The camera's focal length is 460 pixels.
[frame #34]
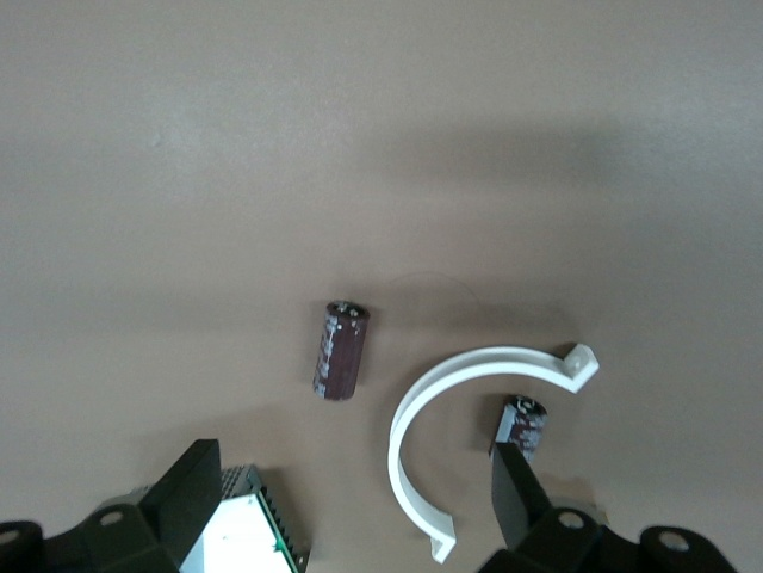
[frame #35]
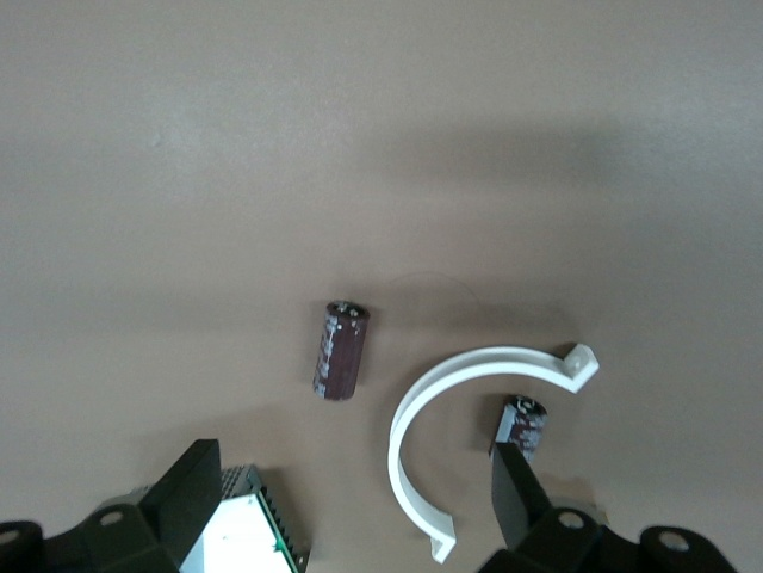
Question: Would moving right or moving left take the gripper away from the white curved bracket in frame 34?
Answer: Left

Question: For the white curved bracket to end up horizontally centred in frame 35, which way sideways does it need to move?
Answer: Left

